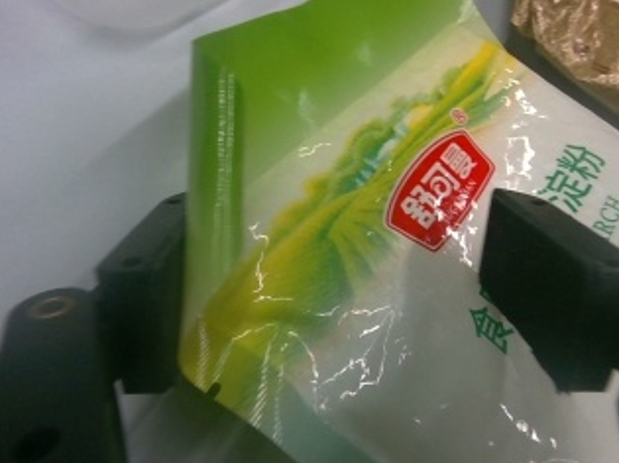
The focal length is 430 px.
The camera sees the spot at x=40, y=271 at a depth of 9.7 cm.
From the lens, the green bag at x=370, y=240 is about 9.0 cm away.
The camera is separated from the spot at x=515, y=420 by 8.6 cm.
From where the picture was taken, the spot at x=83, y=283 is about 9.8 cm away.
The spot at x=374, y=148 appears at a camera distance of 10.2 cm.
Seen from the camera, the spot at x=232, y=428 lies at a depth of 9.1 cm.
